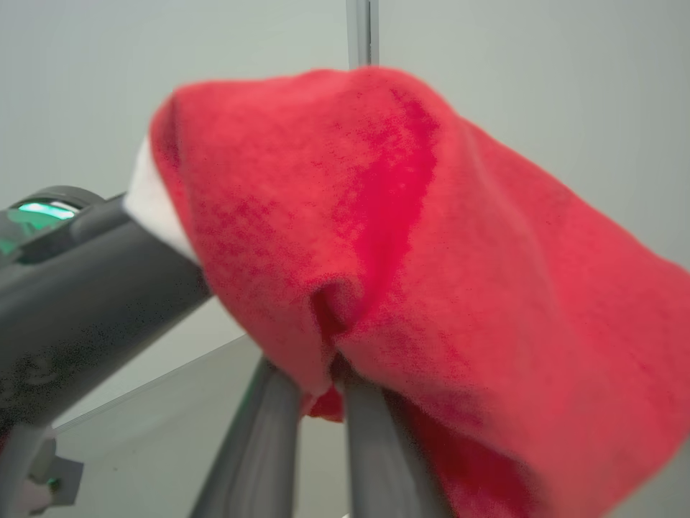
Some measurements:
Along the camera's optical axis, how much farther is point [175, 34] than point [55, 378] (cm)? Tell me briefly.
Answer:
Estimated 44.0 cm.
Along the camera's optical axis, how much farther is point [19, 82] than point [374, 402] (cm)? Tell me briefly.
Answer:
Estimated 34.8 cm.
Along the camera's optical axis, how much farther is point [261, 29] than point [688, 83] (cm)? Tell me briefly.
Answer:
Estimated 12.0 cm.
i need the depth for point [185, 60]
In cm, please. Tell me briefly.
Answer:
About 53.4 cm.
